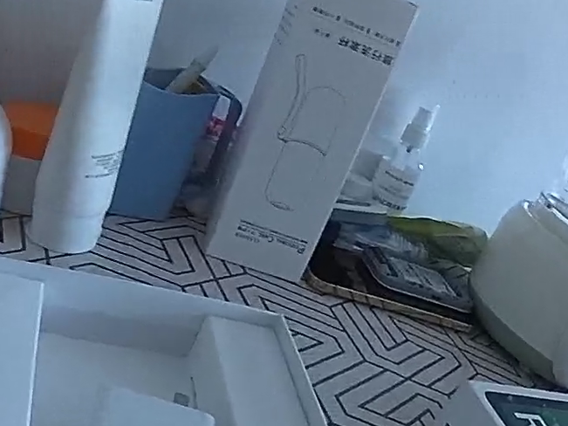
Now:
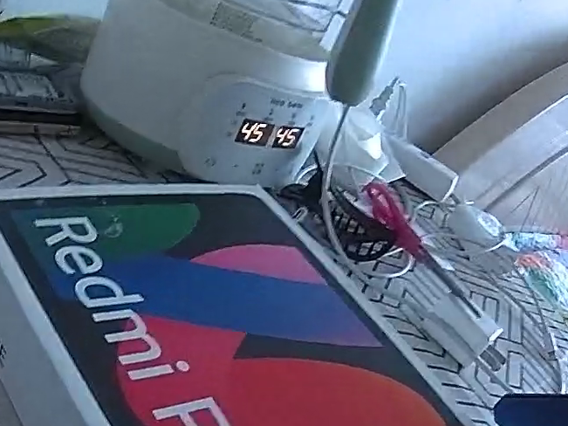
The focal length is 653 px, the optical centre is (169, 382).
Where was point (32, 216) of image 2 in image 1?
[510, 409]
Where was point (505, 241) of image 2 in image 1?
out of view
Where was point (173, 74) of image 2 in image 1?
[561, 300]
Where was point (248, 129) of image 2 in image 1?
out of view
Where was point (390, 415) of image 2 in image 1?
out of view
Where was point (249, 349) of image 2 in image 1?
out of view
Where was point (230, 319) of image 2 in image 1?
out of view
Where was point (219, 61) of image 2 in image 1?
out of view
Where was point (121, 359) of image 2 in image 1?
out of view
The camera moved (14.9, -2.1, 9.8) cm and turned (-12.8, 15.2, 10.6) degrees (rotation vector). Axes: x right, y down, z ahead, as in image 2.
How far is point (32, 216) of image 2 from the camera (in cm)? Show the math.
In image 1: (510, 409)
Lens distortion: too large to triangulate
Depth ~ 26.2 cm
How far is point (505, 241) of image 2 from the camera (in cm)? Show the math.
In image 1: out of view, so can't triangulate
Depth ~ 49.2 cm
